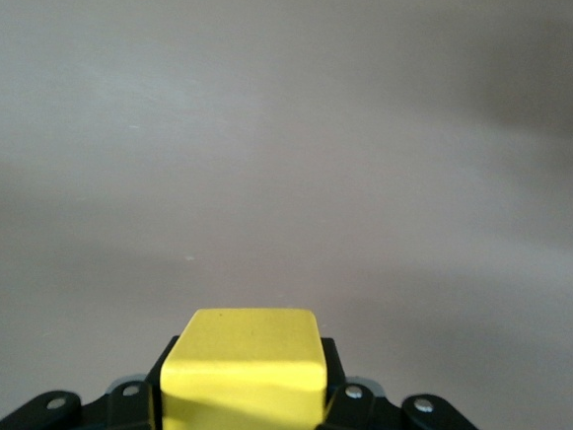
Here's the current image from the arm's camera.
The z-distance from the camera to point <241, 423> is 11.5 centimeters.
Point <129, 104> is at a depth of 37.7 centimeters.
Point <206, 15> is at a depth of 36.2 centimeters.
The distance from the camera to point <572, 429> is 37.6 centimeters.
